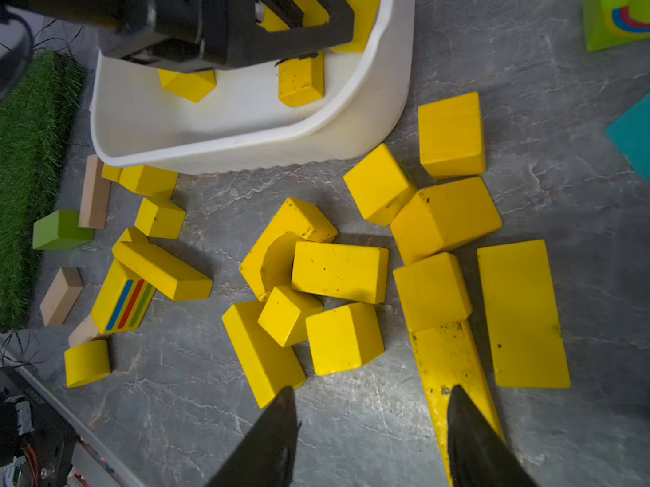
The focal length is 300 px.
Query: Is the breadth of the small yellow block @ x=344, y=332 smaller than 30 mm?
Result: No
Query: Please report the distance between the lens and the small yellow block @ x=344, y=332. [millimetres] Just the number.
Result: 157
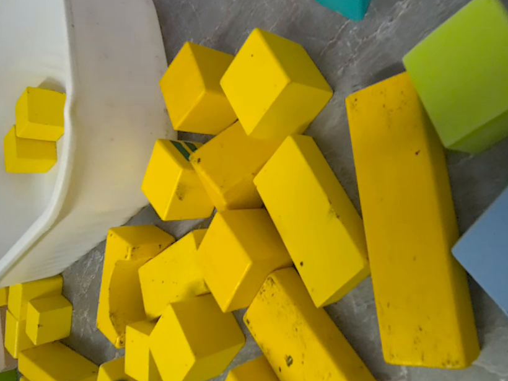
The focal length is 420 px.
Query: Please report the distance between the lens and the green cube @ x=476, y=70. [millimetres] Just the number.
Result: 113
